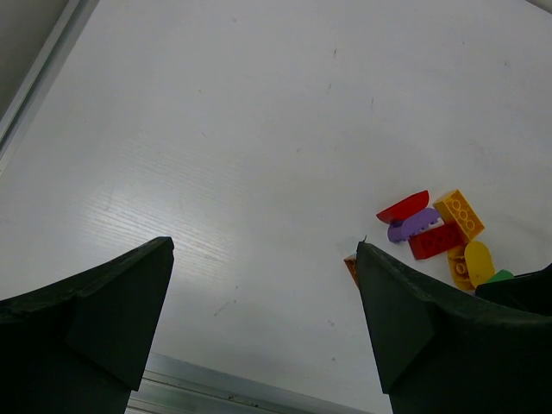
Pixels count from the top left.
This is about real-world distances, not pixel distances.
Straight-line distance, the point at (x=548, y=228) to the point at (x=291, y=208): 39.6 centimeters.
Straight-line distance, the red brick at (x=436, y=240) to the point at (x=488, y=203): 12.3 centimeters.
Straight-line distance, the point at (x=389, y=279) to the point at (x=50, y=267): 35.4 centimeters.
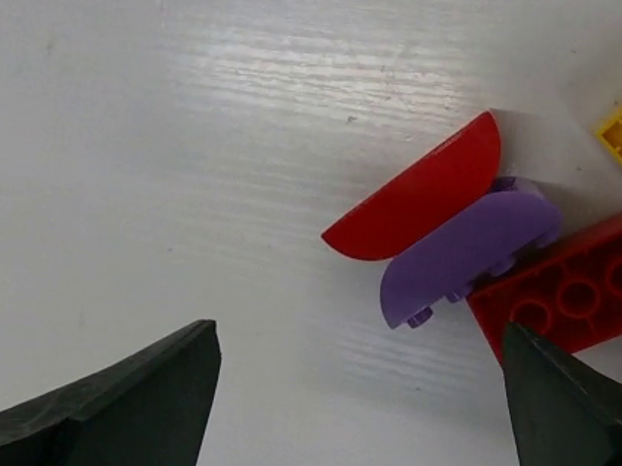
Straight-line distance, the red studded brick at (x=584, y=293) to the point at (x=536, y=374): 7.6 centimeters.
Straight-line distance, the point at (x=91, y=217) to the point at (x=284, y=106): 9.4 centimeters.
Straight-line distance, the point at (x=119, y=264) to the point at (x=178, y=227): 3.3 centimeters.
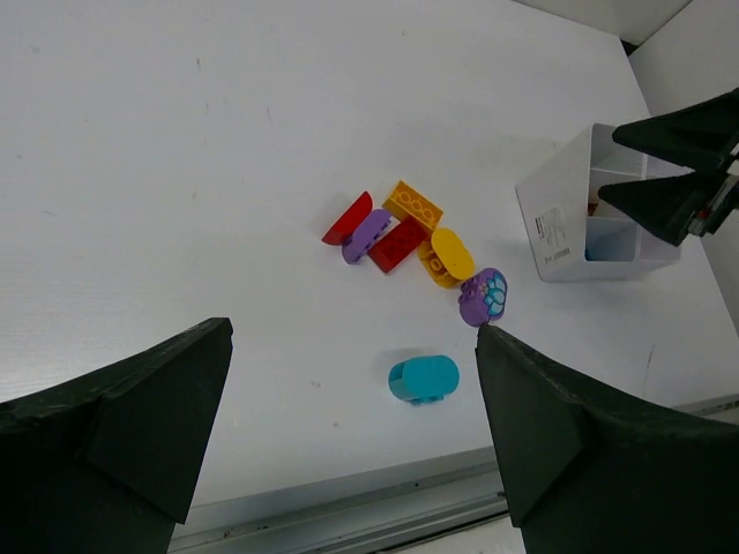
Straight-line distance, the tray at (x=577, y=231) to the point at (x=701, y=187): 13.6 centimeters.
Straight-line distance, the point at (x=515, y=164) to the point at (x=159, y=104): 45.1 centimeters.
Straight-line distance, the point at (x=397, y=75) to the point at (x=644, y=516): 61.1 centimeters.
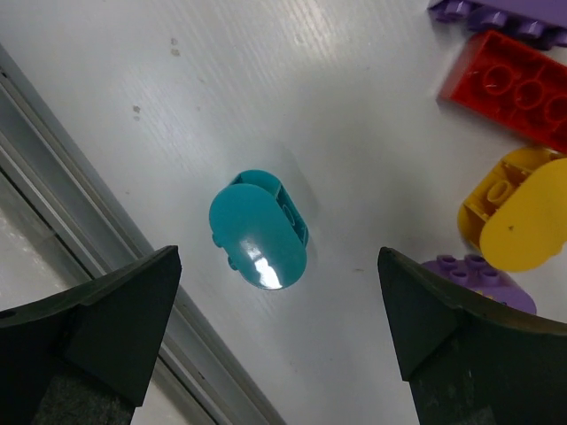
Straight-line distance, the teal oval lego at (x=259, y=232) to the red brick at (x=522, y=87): 14.0 centimeters.
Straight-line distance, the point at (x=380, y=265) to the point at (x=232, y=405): 20.1 centimeters.
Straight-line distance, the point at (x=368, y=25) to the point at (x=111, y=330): 16.9 centimeters.
